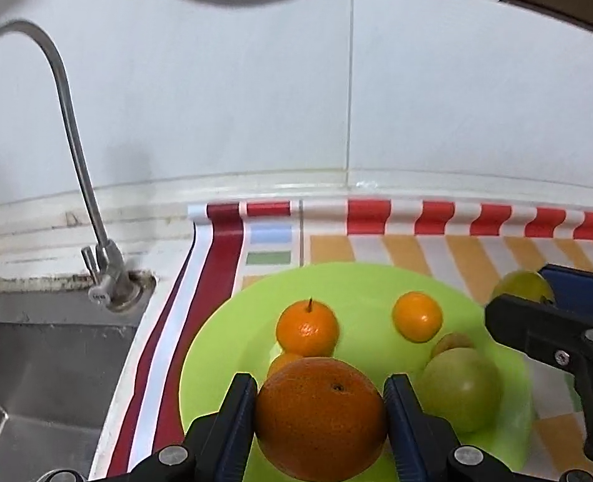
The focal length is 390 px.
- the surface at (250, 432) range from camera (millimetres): 101
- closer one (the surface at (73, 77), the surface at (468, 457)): surface at (468, 457)
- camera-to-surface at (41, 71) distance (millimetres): 306
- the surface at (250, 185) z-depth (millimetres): 383
